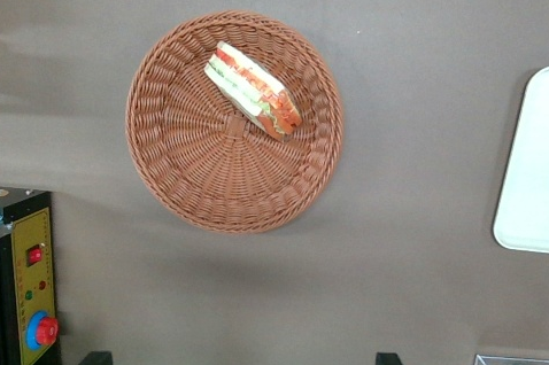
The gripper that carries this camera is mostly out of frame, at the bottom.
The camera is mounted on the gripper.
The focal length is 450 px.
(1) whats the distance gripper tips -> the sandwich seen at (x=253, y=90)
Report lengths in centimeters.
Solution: about 41.2cm
